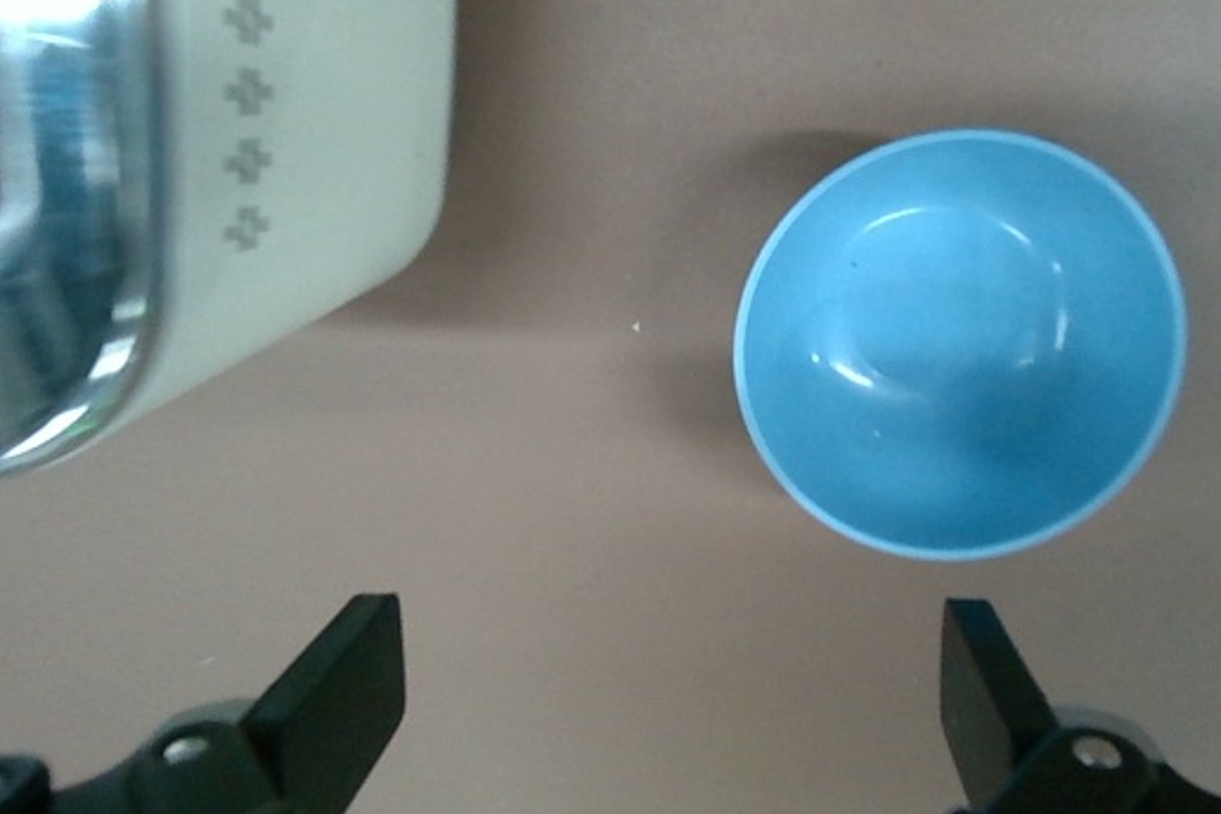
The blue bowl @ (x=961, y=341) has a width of 13.6 centimetres.
